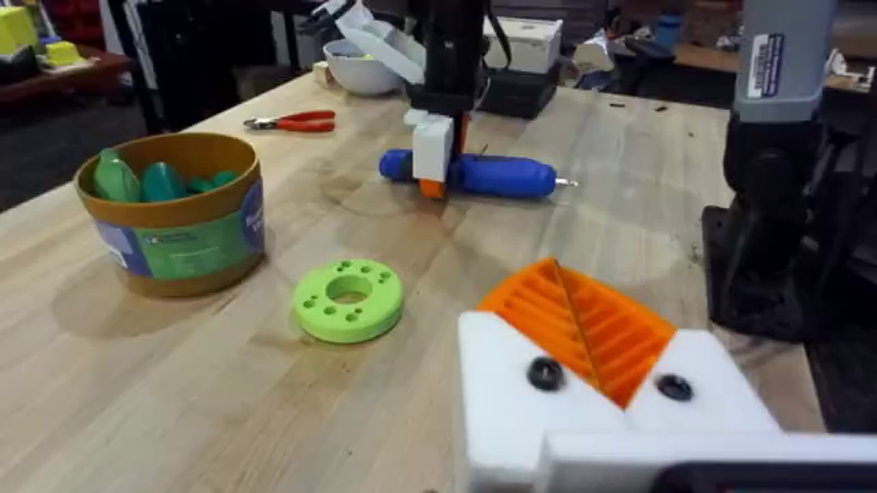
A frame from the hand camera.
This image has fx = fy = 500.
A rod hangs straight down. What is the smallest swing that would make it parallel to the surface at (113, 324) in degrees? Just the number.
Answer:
90
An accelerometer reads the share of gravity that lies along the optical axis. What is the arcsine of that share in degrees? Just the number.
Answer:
35
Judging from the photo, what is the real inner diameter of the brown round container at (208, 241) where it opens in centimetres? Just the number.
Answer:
13.2
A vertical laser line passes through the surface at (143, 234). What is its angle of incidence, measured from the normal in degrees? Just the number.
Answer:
85
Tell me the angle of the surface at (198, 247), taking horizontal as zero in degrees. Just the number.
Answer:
85
